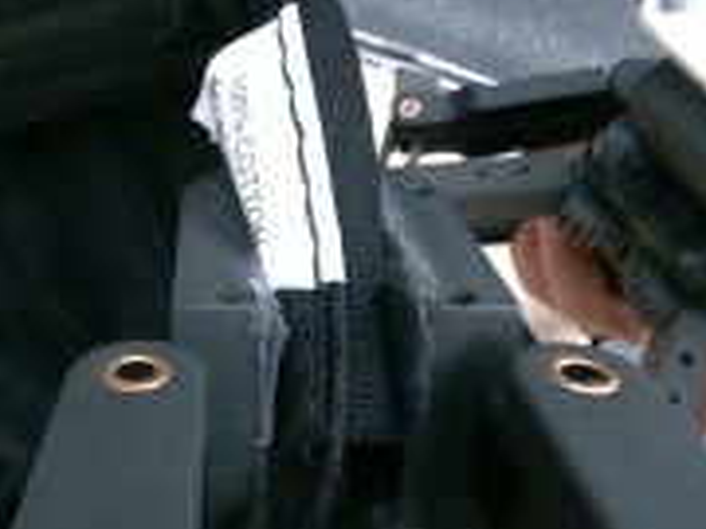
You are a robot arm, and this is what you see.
[request] Is point [551, 186] set back farther from the camera than point [672, 17]? (Y/N)
[reply] Y.
[request] Estimate, in the real 3D scene, the distance from point [103, 13] to point [296, 182]. Give it in cm. Roughly is fine. Write numbers in words.
[reply] Five centimetres.
[request] How much farther from the viewer is point [103, 13] than point [296, 182], in cm? Roughly is fine. Write numbers in words.
[reply] Two centimetres.
[request] Judging from the image, how far is point [672, 17] from point [551, 186], in cm? Roughly is fine. Write numbers in words.
[reply] Five centimetres.
[request] From point [319, 413], how far is point [484, 331], in cm? Roughly is fine. Write numbers in words.
[reply] Two centimetres.
